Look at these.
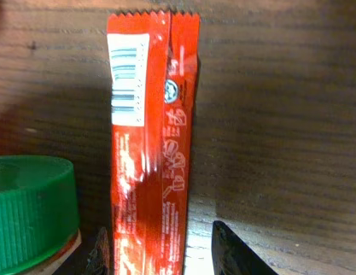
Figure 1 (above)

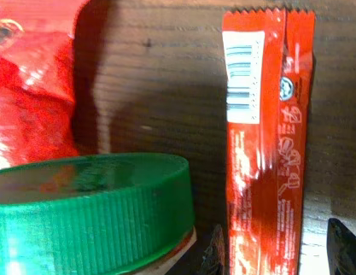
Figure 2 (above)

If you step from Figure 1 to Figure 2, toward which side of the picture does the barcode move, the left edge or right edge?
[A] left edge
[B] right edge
[B] right edge

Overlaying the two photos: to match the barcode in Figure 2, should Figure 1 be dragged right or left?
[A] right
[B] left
[A] right

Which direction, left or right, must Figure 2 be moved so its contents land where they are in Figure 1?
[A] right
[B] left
[B] left

